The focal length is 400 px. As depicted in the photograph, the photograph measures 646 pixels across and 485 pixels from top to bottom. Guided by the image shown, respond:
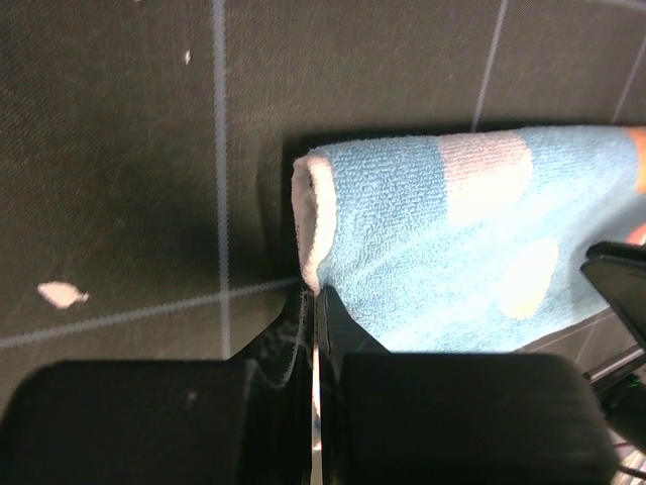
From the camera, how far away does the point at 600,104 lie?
200 millimetres

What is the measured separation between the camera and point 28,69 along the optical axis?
0.086 metres

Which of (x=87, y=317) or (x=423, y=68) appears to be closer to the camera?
(x=87, y=317)

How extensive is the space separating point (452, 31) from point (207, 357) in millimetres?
145

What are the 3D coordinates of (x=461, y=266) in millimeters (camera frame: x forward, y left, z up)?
(177, -62, -10)

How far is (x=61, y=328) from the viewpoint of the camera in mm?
113

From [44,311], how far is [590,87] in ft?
0.794

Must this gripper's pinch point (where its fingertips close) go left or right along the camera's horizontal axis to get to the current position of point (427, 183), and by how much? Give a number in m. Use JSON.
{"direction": "right", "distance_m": 0.038}

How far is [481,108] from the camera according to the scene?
0.522 feet

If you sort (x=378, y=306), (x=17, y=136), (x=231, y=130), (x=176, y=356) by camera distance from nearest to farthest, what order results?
(x=17, y=136) → (x=231, y=130) → (x=176, y=356) → (x=378, y=306)

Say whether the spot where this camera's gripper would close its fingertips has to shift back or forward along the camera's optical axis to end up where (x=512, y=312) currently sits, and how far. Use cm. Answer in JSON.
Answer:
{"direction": "forward", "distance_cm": 6.7}

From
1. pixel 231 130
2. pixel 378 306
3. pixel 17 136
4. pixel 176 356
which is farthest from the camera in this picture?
pixel 378 306

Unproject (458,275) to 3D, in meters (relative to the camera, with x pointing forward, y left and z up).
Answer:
(0.179, -0.061, -0.014)

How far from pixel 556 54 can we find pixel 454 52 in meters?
0.061

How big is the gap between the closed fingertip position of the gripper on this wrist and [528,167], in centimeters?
9.7

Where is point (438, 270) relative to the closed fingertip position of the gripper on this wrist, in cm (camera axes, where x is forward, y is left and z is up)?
(2.0, -5.2, 0.7)

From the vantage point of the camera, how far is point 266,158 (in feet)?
0.402

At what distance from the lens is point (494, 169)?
0.146 meters

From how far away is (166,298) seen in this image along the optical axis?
0.413 ft

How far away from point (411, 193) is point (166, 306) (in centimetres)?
8.8

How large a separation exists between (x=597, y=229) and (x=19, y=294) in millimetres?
266

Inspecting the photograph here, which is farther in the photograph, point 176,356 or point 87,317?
point 176,356

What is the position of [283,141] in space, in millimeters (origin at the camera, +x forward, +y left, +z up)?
(123, 13, 32)

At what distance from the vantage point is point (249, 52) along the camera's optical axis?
0.107 meters

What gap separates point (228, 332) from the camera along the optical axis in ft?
0.473

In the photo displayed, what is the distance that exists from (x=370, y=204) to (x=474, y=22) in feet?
0.256

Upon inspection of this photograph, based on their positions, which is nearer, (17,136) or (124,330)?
(17,136)
